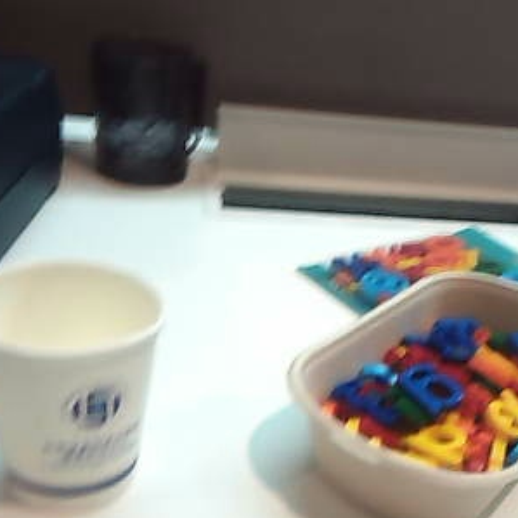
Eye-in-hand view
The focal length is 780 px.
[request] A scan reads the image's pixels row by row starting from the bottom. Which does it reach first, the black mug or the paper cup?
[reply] the paper cup
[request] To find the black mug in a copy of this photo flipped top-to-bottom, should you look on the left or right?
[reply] left
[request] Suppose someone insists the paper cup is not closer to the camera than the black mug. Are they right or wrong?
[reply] wrong
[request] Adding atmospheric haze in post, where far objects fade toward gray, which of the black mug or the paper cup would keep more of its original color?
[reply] the paper cup
